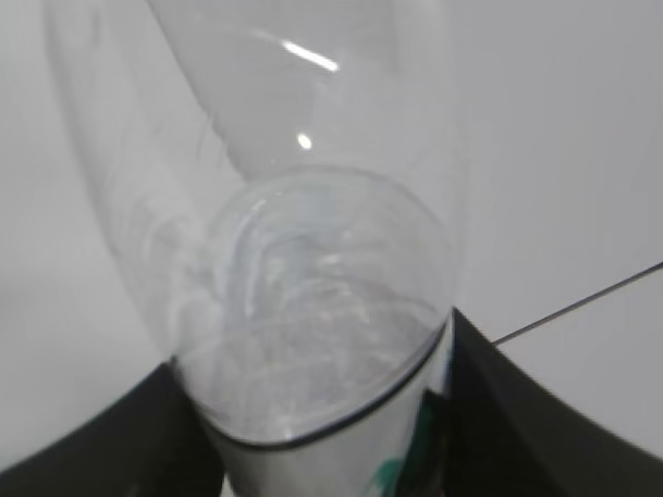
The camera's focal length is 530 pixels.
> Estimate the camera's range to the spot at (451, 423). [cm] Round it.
~10 centimeters
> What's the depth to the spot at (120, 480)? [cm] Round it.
~6 centimeters
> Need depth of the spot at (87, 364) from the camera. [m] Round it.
~0.25 meters
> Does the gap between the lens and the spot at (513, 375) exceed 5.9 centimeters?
yes
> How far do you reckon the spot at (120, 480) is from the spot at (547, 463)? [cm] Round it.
~5 centimeters
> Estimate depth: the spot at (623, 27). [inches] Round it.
~13 inches
